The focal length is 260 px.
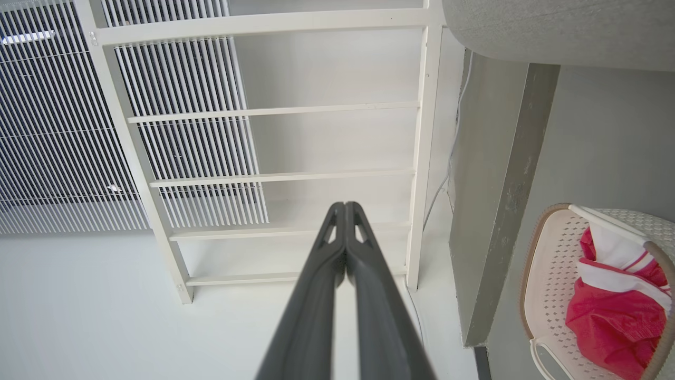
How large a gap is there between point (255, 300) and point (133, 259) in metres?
0.49

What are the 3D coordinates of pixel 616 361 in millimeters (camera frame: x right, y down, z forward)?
(417, 257, 354)

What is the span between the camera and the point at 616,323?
35.4 cm

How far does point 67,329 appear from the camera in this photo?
844 millimetres

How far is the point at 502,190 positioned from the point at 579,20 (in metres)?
0.61

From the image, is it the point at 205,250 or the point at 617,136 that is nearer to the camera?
the point at 617,136

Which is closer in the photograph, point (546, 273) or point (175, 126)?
point (546, 273)

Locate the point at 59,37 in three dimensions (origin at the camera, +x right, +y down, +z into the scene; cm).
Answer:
(-73.4, -40.2, 63.0)

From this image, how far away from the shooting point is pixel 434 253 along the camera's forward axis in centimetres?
103.0

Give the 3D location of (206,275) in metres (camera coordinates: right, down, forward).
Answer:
(-0.476, 0.315, 0.936)

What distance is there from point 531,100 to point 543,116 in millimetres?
55

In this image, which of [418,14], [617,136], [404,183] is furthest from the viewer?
[404,183]

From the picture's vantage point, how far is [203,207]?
0.83 metres

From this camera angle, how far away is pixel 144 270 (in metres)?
0.94

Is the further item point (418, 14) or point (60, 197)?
point (60, 197)

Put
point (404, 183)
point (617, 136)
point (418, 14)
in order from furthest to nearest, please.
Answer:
point (404, 183), point (418, 14), point (617, 136)

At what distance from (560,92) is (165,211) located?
106.4cm

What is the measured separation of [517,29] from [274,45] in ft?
2.13

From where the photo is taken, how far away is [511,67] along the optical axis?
22.07 inches

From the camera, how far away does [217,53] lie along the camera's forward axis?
64.6 centimetres

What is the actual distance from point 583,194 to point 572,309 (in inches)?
8.25

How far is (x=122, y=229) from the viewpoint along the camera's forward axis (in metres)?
0.97

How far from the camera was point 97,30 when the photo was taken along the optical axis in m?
0.57
